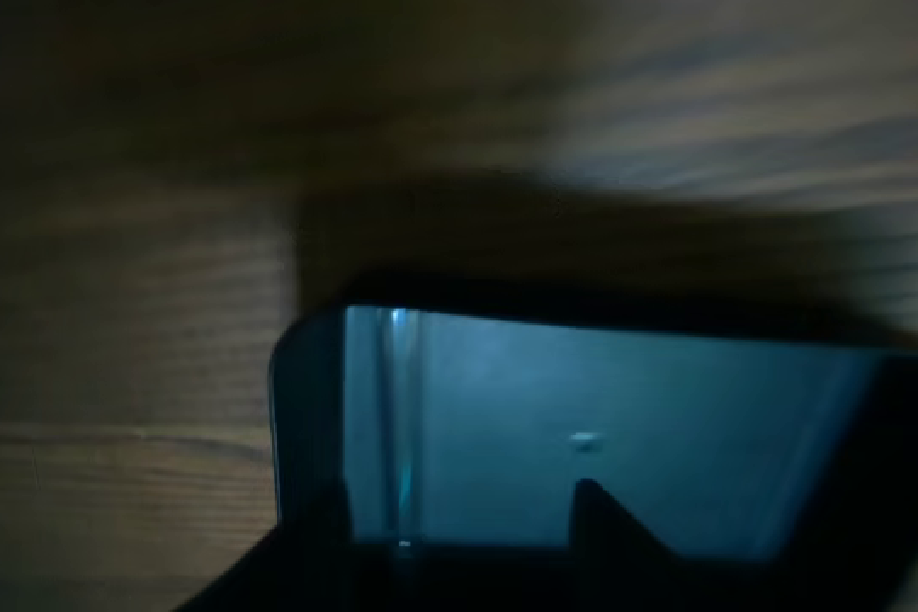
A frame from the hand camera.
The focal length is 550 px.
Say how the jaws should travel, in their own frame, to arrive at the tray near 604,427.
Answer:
4.4 cm to the right / 4.2 cm down / 7.8 cm forward
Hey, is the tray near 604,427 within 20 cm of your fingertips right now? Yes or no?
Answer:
Yes
